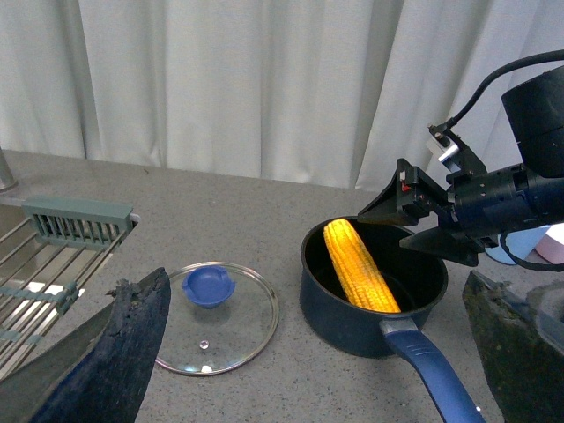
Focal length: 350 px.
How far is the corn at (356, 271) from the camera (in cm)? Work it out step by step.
Actual span: about 4.6 cm
Endpoints: (340, 280), (373, 262)
Apparent span = sqrt((373 - 340)^2 + (280 - 262)^2) = 38 px
Distance from the camera = focal length * actual span / apparent span = 350 * 4.6 / 38 = 42.4 cm
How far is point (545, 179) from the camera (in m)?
0.25
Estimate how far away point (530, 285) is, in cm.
51.4
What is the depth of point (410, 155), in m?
0.67
